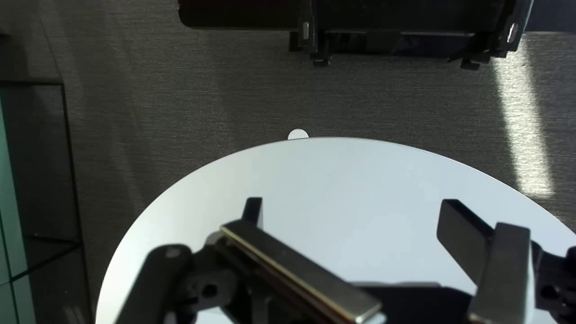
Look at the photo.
**Question:** Give the depth of the round white table seen at (x=342, y=157) relative to the camera.
**Answer:** From the viewpoint of this photo, the round white table seen at (x=342, y=157) is 52.2 cm away.

**Question:** Is the spot at (x=260, y=157) more distant from the camera than 27 cm?
**Answer:** yes

**Question:** Can you tell how far the spot at (x=271, y=39) is from the camera?
**Answer:** The spot at (x=271, y=39) lies at roughly 122.6 cm from the camera.

**Question:** How far from the spot at (x=260, y=157) is the round white table seen at (x=342, y=157)?
**Answer:** The 3D distance between the round white table seen at (x=342, y=157) and the spot at (x=260, y=157) comes to 13.2 cm.

**Question:** From where this photo was taken, how far away is the spot at (x=191, y=154)?
**Answer:** The distance from the camera to the spot at (x=191, y=154) comes out to 138.4 cm.

**Question:** In terms of depth, which comes first from the camera: the spot at (x=33, y=24) or the spot at (x=362, y=206)?
**Answer:** Comparing how far the spot at (x=33, y=24) and the spot at (x=362, y=206) are from the camera, the nearer is the spot at (x=362, y=206).

**Question:** Can you tell me which is farther away, the spot at (x=235, y=23) or the spot at (x=66, y=126)?
**Answer:** Ranking the spot at (x=235, y=23) and the spot at (x=66, y=126) by depth, the farther comes out as the spot at (x=66, y=126).

